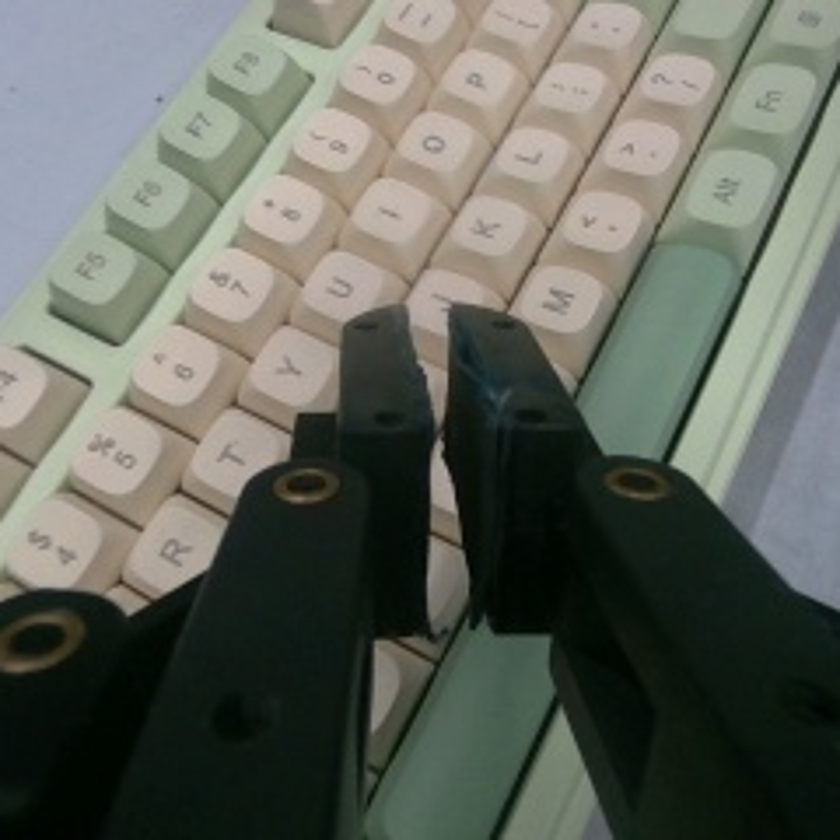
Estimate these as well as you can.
Operator: To grasp the letter key at (348,229), what opening width is needed? Use a full sentence.
Robot: The estimated width of the letter key at (348,229) is 1.7 cm.
Operator: what is distance of the letter key at (348,229) to the camera
Use a full sentence.
Robot: The range from the camera to the letter key at (348,229) is 14.9 cm.
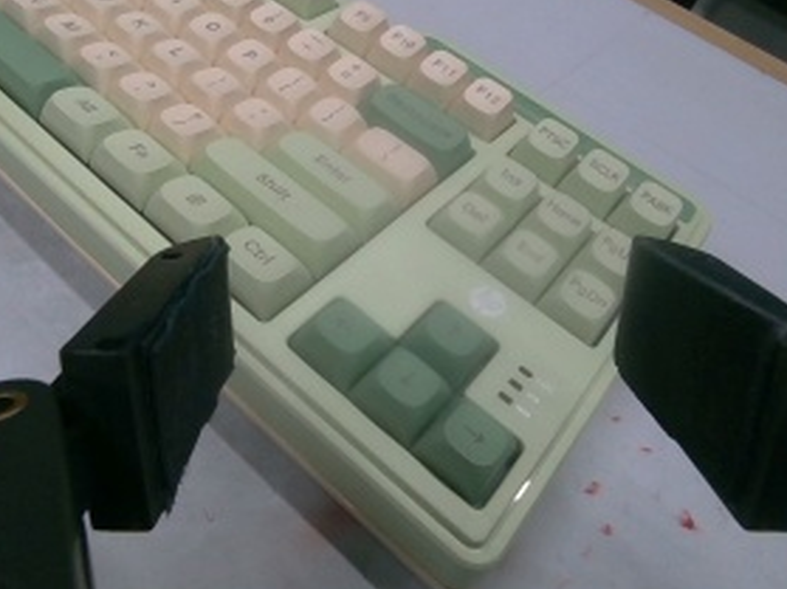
Operator: To grasp the arrow key at (410,379), what opening width is needed? Use a full sentence.
Robot: The estimated width of the arrow key at (410,379) is 1.7 cm.
Operator: what is distance of the arrow key at (410,379) to the camera
Use a full sentence.
Robot: The range from the camera to the arrow key at (410,379) is 13.9 cm.
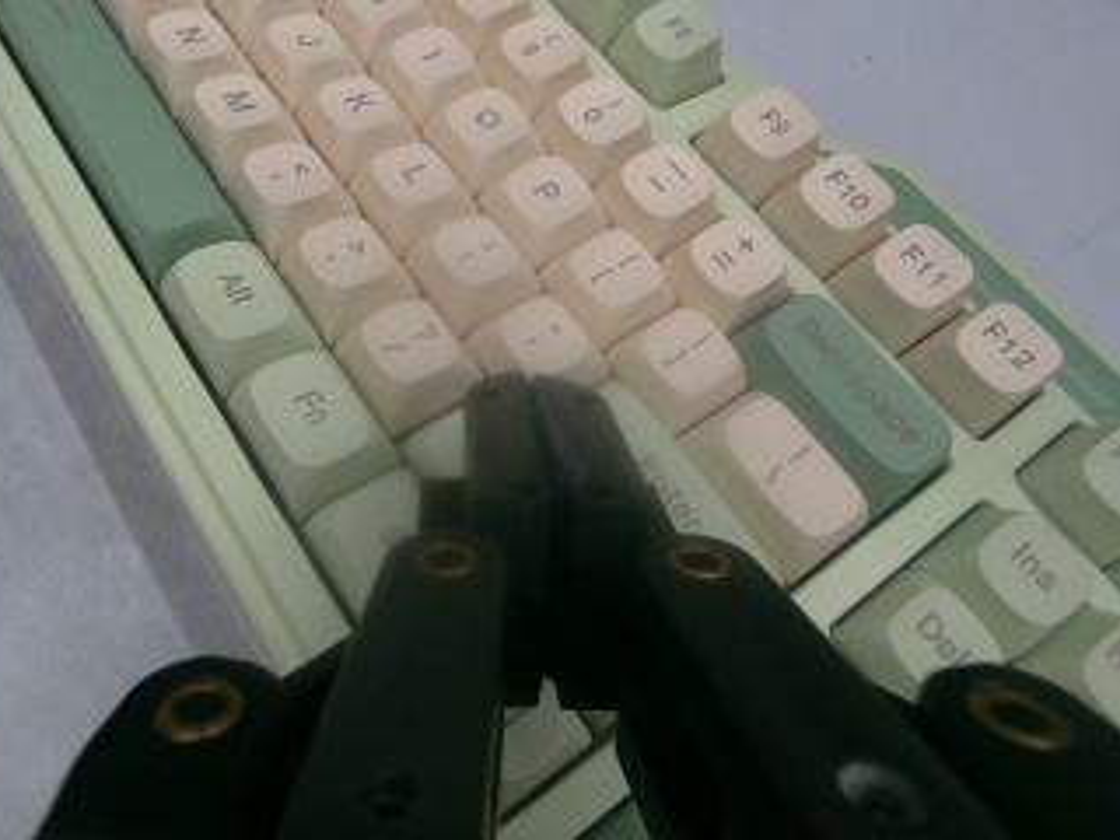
Operator: To grasp the Fn key at (309,421), what opening width is needed? Use a full sentence.
Robot: The estimated width of the Fn key at (309,421) is 1.6 cm.
Operator: what is distance of the Backspace key at (852,404) to the camera
Use a full sentence.
Robot: The range from the camera to the Backspace key at (852,404) is 11.9 cm.
